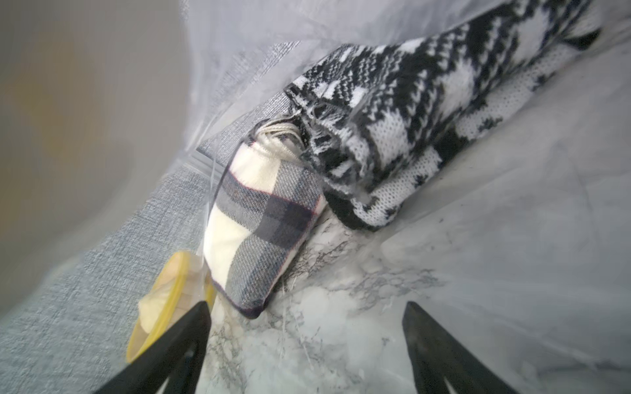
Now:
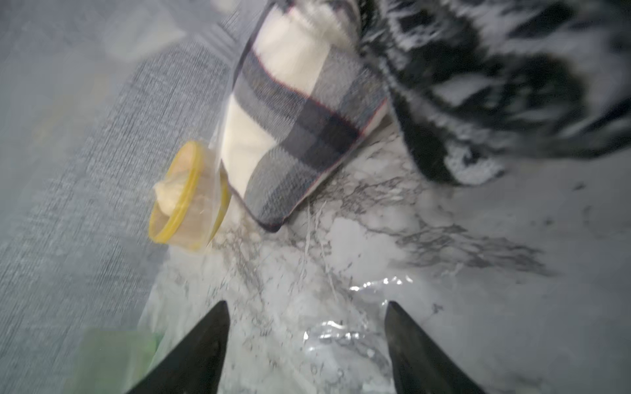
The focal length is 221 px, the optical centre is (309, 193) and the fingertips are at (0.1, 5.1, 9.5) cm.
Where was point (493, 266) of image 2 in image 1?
[411, 290]
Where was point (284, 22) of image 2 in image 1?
[249, 151]
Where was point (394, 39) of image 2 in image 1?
[312, 150]
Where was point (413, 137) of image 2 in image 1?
[333, 202]
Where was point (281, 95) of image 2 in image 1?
[250, 196]
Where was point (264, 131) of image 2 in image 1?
[241, 225]
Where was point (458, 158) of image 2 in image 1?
[360, 208]
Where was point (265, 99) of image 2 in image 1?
[239, 201]
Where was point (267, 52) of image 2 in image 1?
[239, 170]
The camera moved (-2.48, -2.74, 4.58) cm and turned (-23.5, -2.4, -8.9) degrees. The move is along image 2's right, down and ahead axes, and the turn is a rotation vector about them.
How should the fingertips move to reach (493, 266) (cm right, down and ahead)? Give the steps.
Same point in image 1: (411, 290)
Lens distortion: small
With the camera's turn undone = (411, 290) rotated by (23.5, 2.4, 8.9) degrees = (404, 209)
Disparity in x = 404 - 493 = -89 px
Pixels from centre = 404 - 309 = 95 px
Depth = (focal length * move right - pixels from centre * move ahead) / disparity = (221 * (-2.48) - 95 * 4.58) / (-89) = (-548.08 - 435.1) / (-89) = -983.18 / (-89) = 11.0 cm
Right of the camera ~ 9.2 cm
Down from the camera ~ 3.4 cm
From the fingertips = (right, down, depth) - fingertips = (9.2, 3.4, 11.0) - (0.1, 5.1, 9.5) = (9.1, -1.7, 1.5) cm
Between the fingers? no
